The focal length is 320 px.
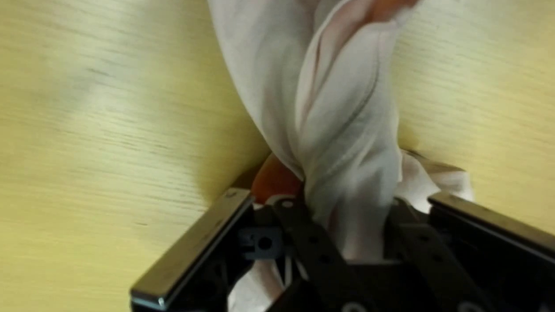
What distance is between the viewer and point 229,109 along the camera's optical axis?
8.53 inches

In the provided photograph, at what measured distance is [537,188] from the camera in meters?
0.28

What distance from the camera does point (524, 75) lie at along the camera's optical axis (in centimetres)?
22.5

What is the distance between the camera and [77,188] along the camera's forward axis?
0.778 ft

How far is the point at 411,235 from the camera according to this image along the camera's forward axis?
0.10 meters

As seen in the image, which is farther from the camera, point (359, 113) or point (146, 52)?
point (146, 52)

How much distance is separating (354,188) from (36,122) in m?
0.20

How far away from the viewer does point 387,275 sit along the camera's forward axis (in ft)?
0.30

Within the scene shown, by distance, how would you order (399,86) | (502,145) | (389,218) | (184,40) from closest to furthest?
1. (389,218)
2. (184,40)
3. (399,86)
4. (502,145)

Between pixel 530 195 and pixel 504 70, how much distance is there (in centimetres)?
13.0

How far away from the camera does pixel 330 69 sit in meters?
0.13

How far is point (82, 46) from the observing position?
0.19m

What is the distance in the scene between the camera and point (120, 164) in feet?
0.76

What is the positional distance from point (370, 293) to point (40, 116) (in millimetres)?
223

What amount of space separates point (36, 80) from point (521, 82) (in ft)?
1.04

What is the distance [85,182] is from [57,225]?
51 mm

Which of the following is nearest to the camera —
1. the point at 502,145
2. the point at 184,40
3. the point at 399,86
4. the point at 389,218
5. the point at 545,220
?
the point at 389,218

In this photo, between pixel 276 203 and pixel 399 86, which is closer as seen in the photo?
pixel 276 203

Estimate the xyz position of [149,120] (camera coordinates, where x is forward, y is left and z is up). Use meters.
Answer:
(0.216, 0.085, 0.023)

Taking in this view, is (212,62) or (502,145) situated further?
(502,145)

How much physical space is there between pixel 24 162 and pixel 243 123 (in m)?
0.15

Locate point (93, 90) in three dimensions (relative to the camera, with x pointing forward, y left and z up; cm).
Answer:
(20.2, 11.4, 4.0)

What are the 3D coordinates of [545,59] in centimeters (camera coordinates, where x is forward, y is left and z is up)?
(22.0, -18.3, 6.6)
